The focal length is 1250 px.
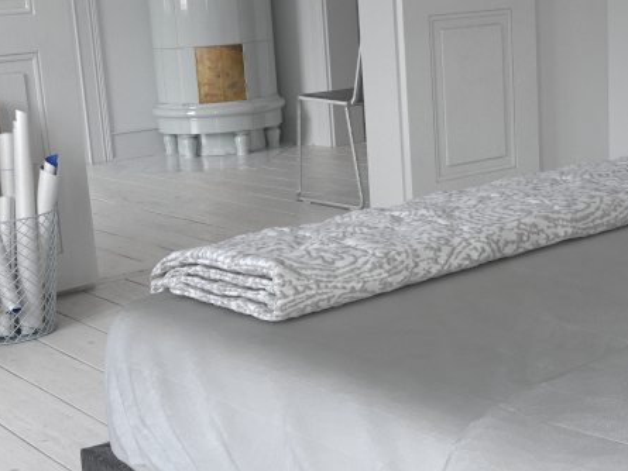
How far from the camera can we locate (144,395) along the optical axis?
147cm

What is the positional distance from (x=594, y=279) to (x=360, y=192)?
12.1ft

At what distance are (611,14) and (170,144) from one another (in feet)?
10.1

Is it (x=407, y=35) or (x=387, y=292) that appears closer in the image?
(x=387, y=292)

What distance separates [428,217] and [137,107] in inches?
237

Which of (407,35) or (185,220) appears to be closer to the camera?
(407,35)

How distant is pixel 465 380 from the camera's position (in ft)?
3.81

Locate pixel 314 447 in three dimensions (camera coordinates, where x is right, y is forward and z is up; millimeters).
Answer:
(0, 1199, -205)

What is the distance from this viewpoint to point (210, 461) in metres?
1.36

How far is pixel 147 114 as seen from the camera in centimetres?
752

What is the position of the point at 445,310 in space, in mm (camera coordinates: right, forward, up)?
(144, 1376, -83)

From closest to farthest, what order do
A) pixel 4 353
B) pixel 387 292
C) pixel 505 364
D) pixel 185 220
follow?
pixel 505 364 → pixel 387 292 → pixel 4 353 → pixel 185 220

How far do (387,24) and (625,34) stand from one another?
1.15 m

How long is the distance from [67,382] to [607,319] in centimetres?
202

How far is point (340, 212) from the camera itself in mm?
5166

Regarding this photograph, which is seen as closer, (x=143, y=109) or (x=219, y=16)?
(x=219, y=16)

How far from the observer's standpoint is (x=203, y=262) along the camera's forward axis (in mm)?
1565

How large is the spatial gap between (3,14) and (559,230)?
2578 mm

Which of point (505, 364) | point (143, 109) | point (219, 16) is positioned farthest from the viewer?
point (143, 109)

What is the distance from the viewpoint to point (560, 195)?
168cm

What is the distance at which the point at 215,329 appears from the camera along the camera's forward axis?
1437mm

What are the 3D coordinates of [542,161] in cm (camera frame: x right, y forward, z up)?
(95, 521, 30)

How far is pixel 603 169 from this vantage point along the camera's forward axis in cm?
185
